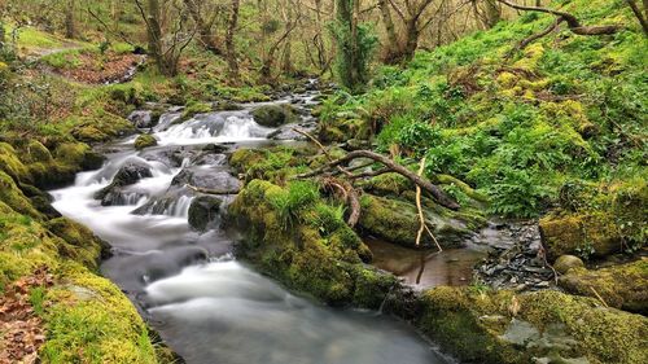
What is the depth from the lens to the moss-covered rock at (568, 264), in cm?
634.8
